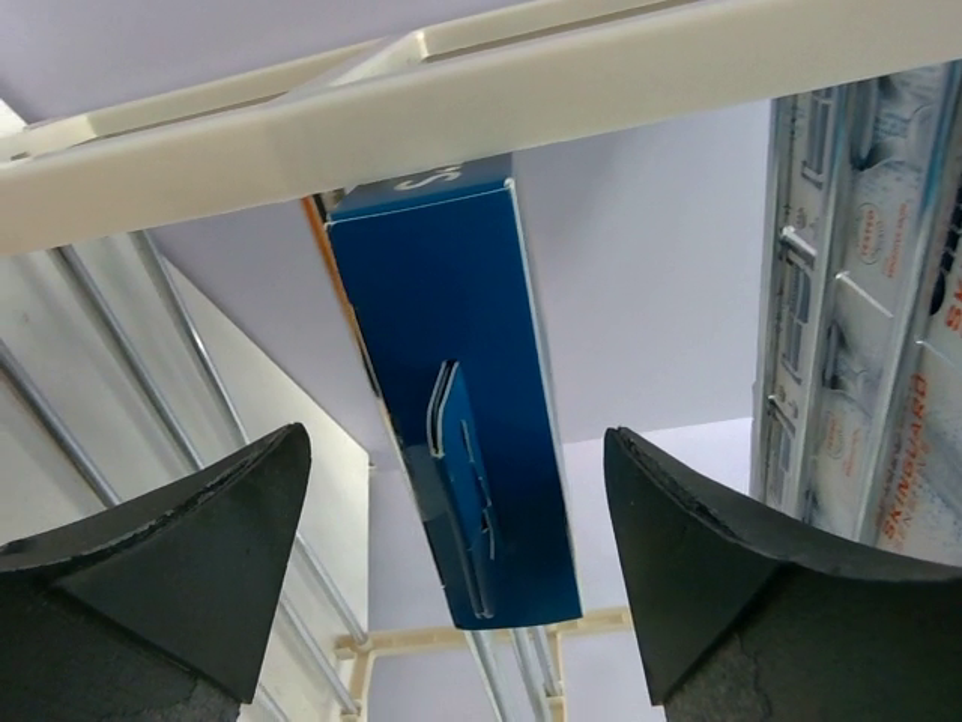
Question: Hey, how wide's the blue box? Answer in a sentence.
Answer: To fit around the blue box, the fingers should spread 32 mm.

